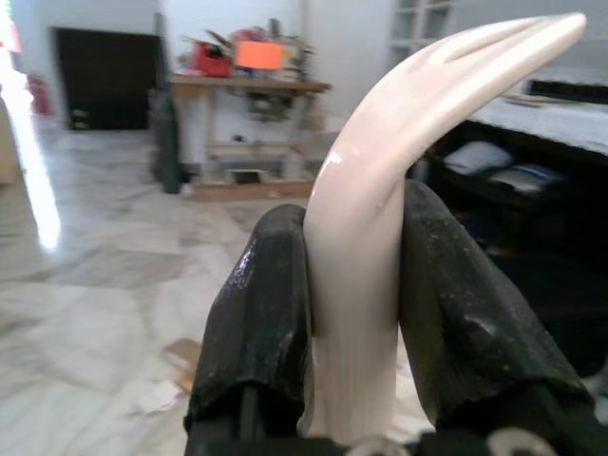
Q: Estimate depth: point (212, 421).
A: 8.9 centimetres
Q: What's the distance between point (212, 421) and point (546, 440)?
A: 7.1 centimetres
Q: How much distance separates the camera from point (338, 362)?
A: 8.4 centimetres
